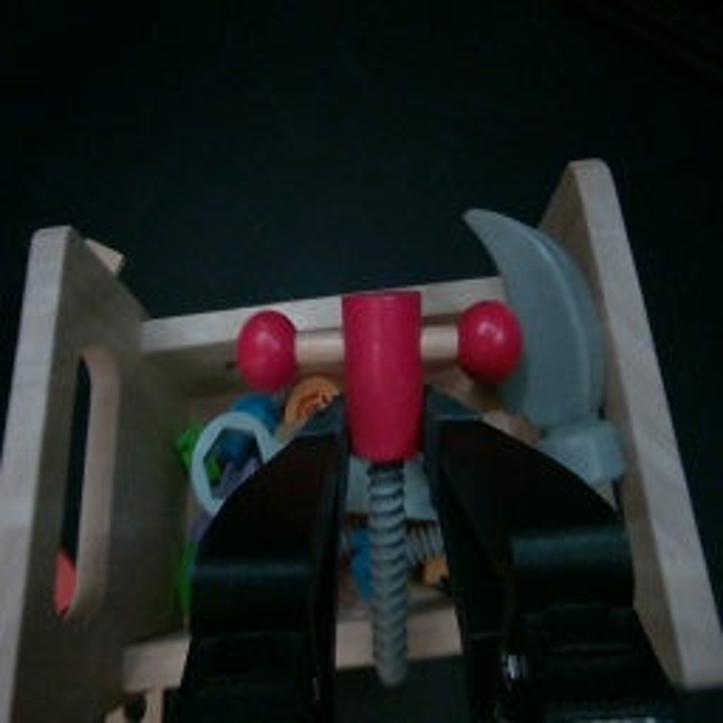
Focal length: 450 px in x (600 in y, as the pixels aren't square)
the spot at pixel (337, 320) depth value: 19.4 centimeters
